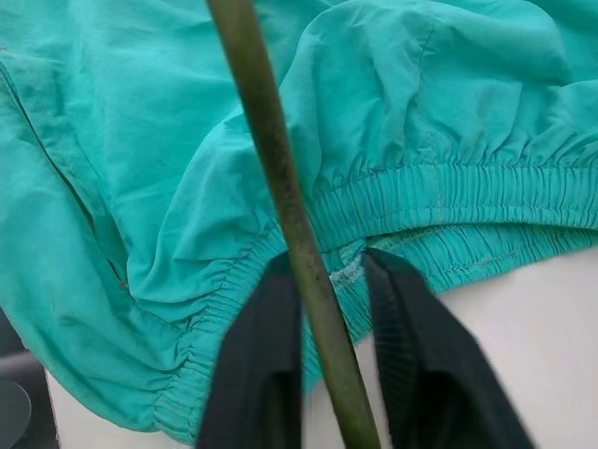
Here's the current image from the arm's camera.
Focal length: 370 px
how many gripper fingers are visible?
Two gripper fingers are visible.
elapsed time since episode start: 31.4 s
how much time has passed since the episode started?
31.4 s
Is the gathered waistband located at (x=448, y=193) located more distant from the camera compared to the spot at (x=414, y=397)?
yes
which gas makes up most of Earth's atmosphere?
Nitrogen
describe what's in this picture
A teal garment with an elastic gathered band lies on a white surface, with a dark green stick-like rod crossing in front and two dark gripper fingers at the bottom.
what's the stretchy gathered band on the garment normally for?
It keeps the garment snug around the waist without needing a belt.
